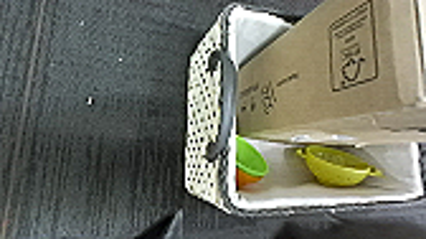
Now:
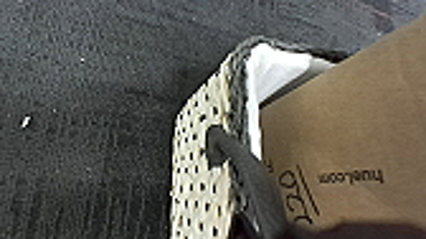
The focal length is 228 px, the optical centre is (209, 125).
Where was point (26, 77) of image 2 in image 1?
[88, 73]
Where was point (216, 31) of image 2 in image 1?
hidden
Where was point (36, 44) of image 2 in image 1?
[92, 52]
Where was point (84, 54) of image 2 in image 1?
[122, 56]
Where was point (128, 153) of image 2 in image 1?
[153, 121]
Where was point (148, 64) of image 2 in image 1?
[163, 61]
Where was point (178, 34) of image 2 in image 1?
[182, 38]
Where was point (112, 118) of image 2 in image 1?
[142, 98]
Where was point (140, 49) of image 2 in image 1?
[157, 51]
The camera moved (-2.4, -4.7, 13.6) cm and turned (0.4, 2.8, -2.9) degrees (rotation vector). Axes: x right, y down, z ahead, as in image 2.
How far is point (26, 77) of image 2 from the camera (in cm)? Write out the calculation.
In image 1: (88, 73)
Lens distortion: small
Corrected for the turn = (88, 73) rotated by (-0.4, -2.8, 2.9) degrees = (76, 67)
Disparity in x = 76 - 26 = 50 px
Pixels from centre = 76 - 209 = -133 px
Depth = (focal length * move right - pixels from centre * move ahead) / disparity = (228 * (-2.4) - (-133) * 13.6) / 50 = (-547.2 - (-1808.8)) / 50 = 1261.6 / 50 = 25.2 cm
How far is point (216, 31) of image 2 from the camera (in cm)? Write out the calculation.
In image 1: hidden, so can't triangulate
Depth by eye ~ 35.9 cm
